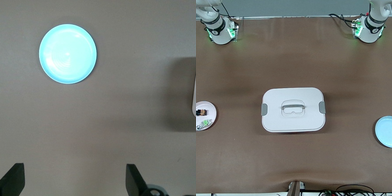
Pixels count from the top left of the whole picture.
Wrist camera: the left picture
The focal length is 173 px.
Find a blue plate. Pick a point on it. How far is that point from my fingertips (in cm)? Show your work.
Where the fingertips would meet: pixel (75, 173), depth ≈ 16.4 cm
Blue plate: pixel (68, 54), depth ≈ 56.6 cm
Forward = object depth - fingertip depth = 56.6 - 16.4 = 40.2 cm
Right of the fingertips ≈ -4.8 cm
Down from the fingertips ≈ -24.2 cm
Total distance = sqrt(forward^2 + right^2 + down^2) = sqrt(40.2^2 + (-4.8)^2 + (-24.2)^2) = 47.2 cm
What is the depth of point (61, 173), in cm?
65.0
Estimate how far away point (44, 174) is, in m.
0.652
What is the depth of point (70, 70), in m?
0.575
